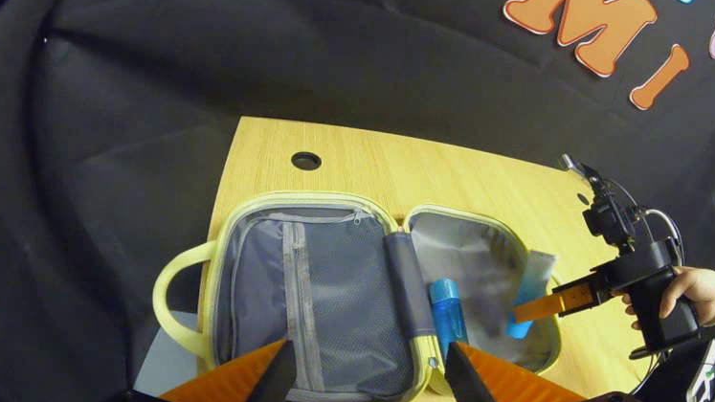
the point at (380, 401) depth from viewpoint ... 24.4 centimeters.
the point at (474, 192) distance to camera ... 62.8 centimeters.
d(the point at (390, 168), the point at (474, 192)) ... 19.2 centimeters.
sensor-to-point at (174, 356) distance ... 81.6 centimeters.
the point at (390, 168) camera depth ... 63.4 centimeters.
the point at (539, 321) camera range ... 35.0 centimeters.
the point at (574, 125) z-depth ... 66.9 centimeters.
